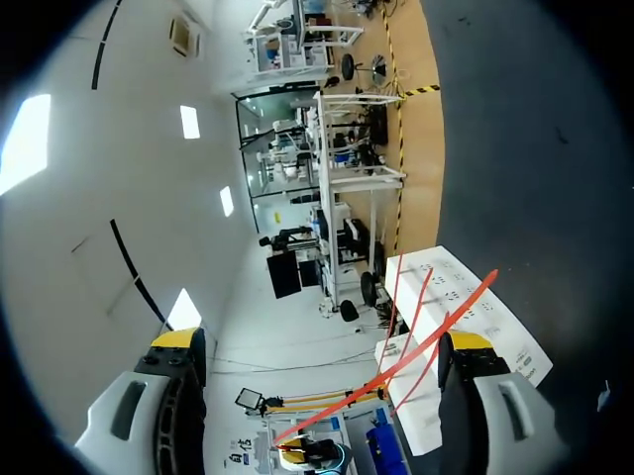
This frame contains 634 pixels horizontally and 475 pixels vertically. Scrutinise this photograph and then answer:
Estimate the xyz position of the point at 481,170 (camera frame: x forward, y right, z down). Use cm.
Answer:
(19.8, 20.4, -9.2)

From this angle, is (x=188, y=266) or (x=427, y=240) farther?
(x=188, y=266)

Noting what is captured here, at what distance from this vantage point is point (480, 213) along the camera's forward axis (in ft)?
0.71

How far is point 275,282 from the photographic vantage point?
2504mm

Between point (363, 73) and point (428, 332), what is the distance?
112.38 inches

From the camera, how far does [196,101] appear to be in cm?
261.9

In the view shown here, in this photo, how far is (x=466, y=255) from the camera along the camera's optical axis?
25.9 cm

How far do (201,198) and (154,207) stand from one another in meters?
1.36

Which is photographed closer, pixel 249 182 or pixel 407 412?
pixel 407 412

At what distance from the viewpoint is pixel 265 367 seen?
238.1cm

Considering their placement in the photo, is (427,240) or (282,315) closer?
(427,240)

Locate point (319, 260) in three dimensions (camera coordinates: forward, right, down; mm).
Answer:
(2522, -35, 224)

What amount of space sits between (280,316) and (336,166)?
251.2 cm

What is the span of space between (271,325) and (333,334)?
100.5 cm

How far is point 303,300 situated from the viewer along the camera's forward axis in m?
3.54

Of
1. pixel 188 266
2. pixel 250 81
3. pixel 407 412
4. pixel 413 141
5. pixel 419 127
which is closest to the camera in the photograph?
pixel 407 412

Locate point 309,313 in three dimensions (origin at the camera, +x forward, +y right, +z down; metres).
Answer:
(3.250, -0.207, 1.151)

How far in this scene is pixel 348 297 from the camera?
3376 millimetres

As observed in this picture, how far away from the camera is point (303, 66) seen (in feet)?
9.52

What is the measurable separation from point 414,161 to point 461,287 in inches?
64.16

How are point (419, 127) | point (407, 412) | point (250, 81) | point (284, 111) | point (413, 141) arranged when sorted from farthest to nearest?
point (284, 111)
point (250, 81)
point (413, 141)
point (419, 127)
point (407, 412)

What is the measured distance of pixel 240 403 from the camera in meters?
1.30

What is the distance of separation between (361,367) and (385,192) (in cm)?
215.6
